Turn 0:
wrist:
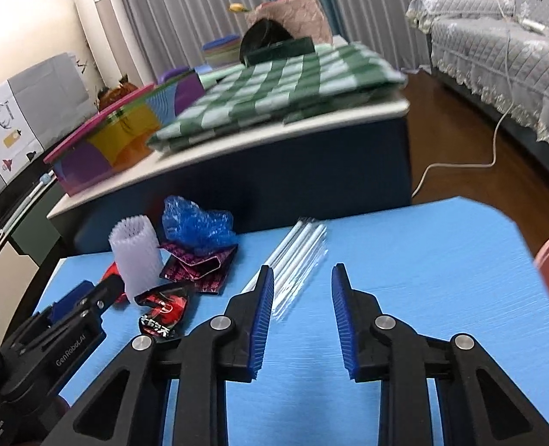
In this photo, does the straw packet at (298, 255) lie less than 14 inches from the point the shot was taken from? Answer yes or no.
Yes.
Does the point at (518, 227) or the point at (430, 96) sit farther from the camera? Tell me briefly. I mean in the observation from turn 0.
The point at (430, 96) is further away.
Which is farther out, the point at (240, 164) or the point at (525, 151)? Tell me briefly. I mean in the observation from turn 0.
The point at (525, 151) sits farther back.
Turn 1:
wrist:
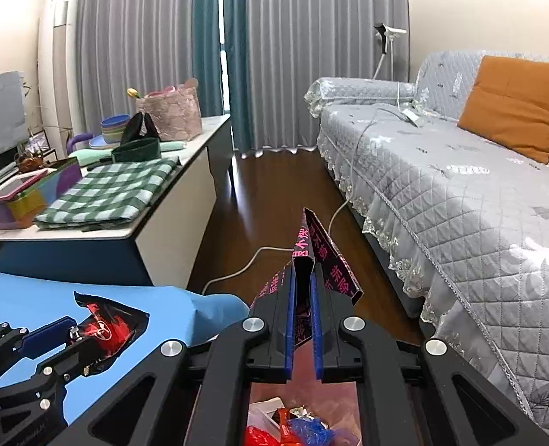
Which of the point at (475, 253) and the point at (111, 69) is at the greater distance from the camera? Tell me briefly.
My answer is the point at (111, 69).
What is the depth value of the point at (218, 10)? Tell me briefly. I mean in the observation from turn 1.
Estimated at 60.7 inches.
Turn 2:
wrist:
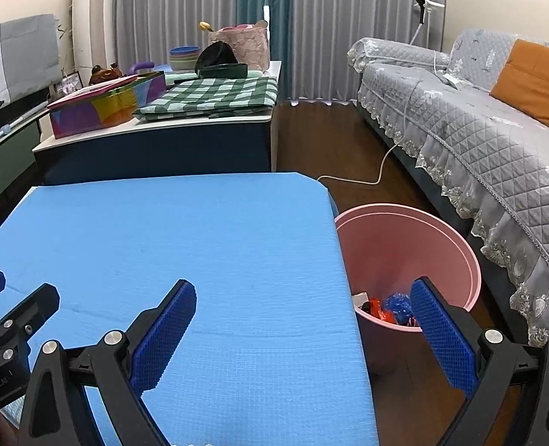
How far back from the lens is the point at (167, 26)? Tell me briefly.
I'd say 64.8 inches.
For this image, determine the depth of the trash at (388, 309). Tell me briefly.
It's about 18.5 inches away.
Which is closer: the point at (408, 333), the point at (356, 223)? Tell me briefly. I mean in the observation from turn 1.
the point at (408, 333)
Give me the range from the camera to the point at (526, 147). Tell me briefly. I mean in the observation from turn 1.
Approximately 21.4 inches.
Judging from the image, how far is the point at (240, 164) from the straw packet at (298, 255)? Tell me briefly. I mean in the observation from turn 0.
I'd say 3.7 inches.
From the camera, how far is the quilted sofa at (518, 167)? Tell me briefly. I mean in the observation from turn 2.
14.6 inches.
